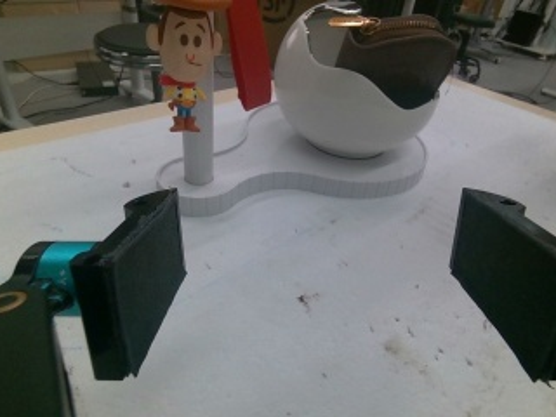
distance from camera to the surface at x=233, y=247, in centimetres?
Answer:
23.4
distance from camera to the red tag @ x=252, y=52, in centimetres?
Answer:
20.3
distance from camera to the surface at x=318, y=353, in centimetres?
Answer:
18.1
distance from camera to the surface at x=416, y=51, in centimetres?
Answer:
24.4
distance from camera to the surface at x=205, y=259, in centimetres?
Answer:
22.3
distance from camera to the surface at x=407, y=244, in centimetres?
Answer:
25.4
